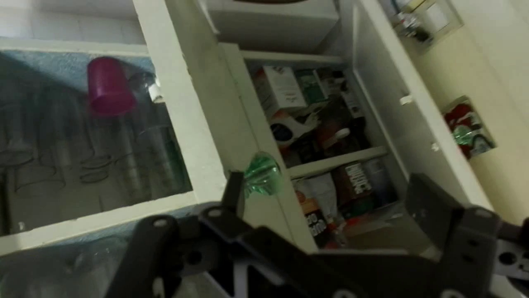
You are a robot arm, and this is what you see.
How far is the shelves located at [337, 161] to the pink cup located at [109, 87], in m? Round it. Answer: I'd say 0.53 m.
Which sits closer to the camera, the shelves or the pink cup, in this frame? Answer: the pink cup
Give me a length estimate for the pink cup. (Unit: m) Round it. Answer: 0.11 m end to end.
